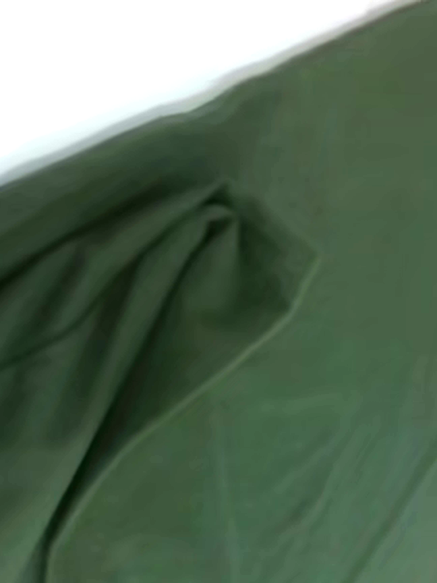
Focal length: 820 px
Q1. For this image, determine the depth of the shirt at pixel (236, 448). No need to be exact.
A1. About 33 cm from the camera.

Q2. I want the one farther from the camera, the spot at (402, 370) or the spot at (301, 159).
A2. That's the spot at (402, 370).

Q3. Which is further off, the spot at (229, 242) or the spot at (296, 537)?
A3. The spot at (296, 537) lies farther out.

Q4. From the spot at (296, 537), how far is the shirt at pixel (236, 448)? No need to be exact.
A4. Approximately 9 cm.

